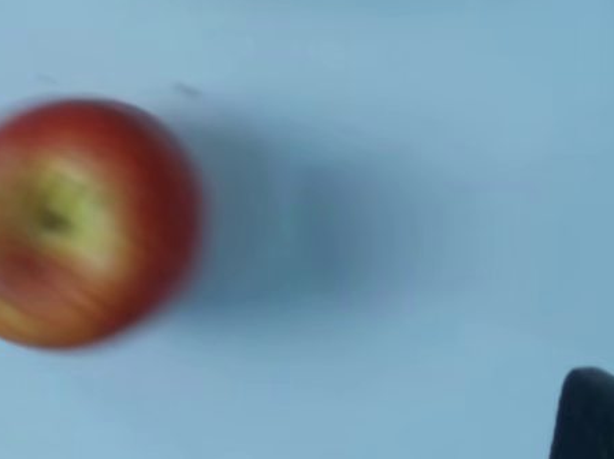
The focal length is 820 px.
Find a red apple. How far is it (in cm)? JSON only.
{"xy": [70, 208], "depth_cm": 21.8}
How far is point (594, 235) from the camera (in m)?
0.287
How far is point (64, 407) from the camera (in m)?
0.296
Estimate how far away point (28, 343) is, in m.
0.223
